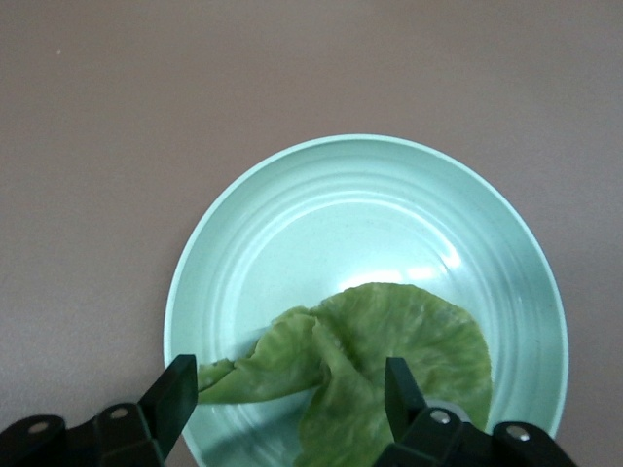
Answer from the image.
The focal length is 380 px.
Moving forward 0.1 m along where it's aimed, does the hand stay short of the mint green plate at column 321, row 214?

No

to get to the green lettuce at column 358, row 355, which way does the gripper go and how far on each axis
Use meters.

0.032 m right, then 0.003 m up, then 0.019 m forward

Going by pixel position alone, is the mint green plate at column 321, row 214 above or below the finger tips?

Above

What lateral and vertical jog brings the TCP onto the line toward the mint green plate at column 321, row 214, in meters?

0.014 m right, then 0.071 m up

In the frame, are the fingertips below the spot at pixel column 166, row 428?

No

